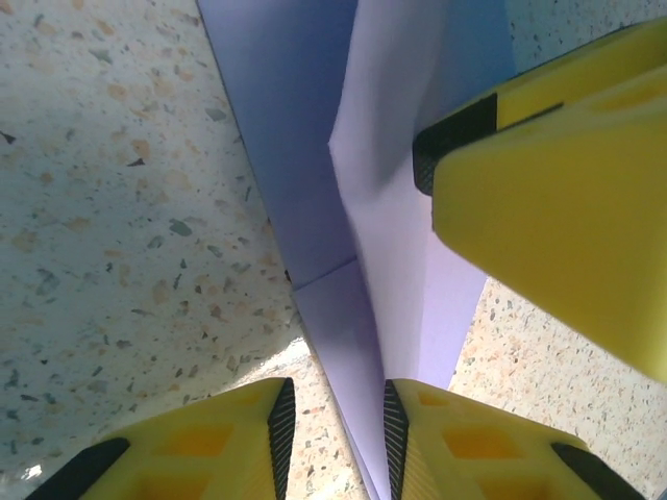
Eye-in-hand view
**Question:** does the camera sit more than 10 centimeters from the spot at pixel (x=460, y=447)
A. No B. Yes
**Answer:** A

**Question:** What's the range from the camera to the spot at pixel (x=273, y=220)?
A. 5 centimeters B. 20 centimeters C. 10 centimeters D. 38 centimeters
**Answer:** C

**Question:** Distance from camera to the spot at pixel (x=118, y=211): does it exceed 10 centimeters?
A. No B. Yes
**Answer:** A

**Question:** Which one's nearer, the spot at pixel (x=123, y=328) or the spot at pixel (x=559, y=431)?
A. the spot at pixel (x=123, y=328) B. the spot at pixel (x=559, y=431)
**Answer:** B

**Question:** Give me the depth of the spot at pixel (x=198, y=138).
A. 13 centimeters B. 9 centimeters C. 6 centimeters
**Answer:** B

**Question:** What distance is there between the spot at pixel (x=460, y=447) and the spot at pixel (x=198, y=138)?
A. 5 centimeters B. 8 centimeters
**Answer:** B

